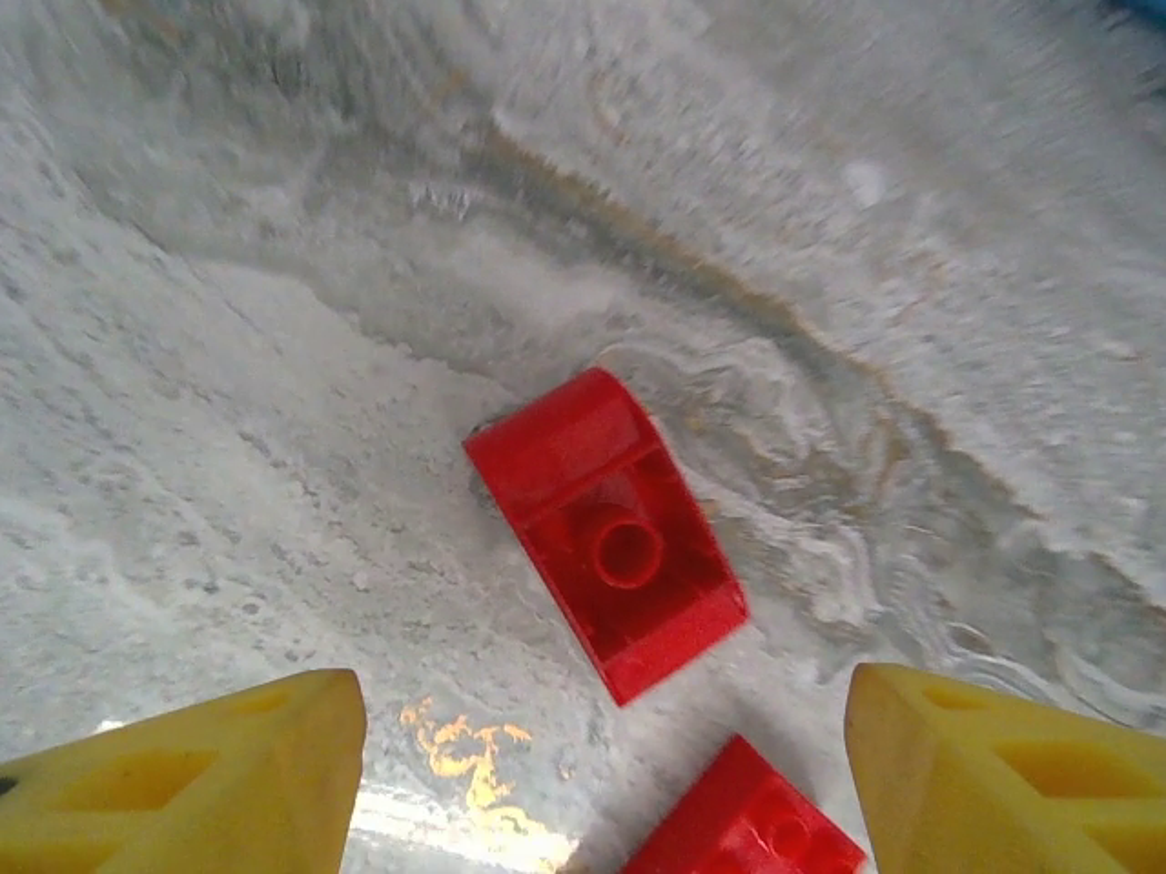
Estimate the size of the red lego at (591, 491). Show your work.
Actual span ≈ 5.9 cm
Opposite edges: (537, 401), (691, 659)
Span in the image = √((691 - 537)² + (659 - 401)²) = 300 px
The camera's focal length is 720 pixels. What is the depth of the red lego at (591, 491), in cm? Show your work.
Distance from the camera = focal length × actual span / span in the image = 720 × 5.9 / 300 = 14.2 cm
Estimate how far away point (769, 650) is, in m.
0.164
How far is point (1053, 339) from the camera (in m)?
0.180
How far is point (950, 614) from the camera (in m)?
0.176
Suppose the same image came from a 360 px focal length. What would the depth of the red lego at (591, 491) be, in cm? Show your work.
Distance from the camera = focal length × actual span / span in the image = 360 × 5.9 / 300 = 7.1 cm
